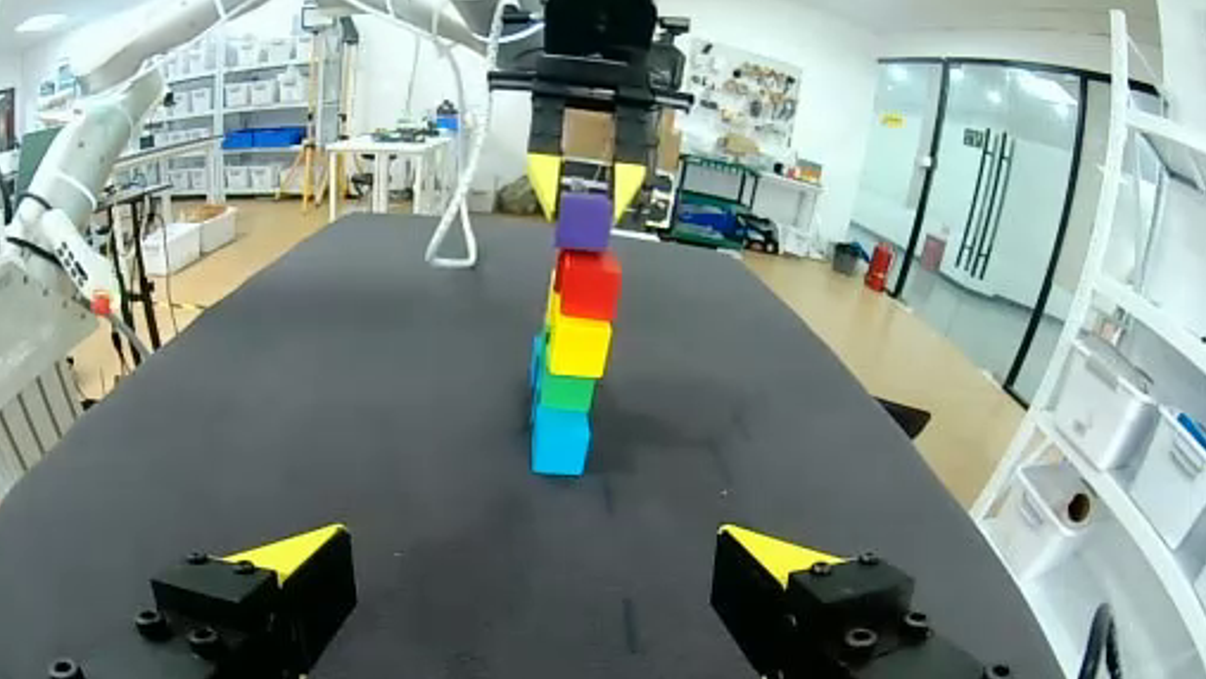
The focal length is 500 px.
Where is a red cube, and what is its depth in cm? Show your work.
Pixel: (587, 274)
Endpoints: (589, 252), (589, 316)
Apparent size = 316 - 252 = 64 px
True size ≈ 3.6 cm
Distance = focal length × true size / apparent size = 500 × 3.6 / 64 = 28.1 cm
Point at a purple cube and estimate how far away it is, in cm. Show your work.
Pixel: (587, 214)
Endpoints: (581, 250), (587, 193)
Apparent size = √((587 - 581)² + (250 - 193)²) = 57 px
True size ≈ 3.2 cm
Distance = focal length × true size / apparent size = 500 × 3.2 / 57 = 28.1 cm
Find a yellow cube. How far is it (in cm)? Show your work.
Pixel: (580, 340)
Endpoints: (548, 341), (607, 353)
Apparent size = √((607 - 548)² + (353 - 341)²) = 60 px
True size ≈ 3.3 cm
Distance = focal length × true size / apparent size = 500 × 3.3 / 60 = 27.5 cm
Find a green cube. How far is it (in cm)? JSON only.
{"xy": [561, 392], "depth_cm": 28.8}
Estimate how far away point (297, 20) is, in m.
3.31
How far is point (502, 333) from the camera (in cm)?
45.3
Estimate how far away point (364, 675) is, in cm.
16.4
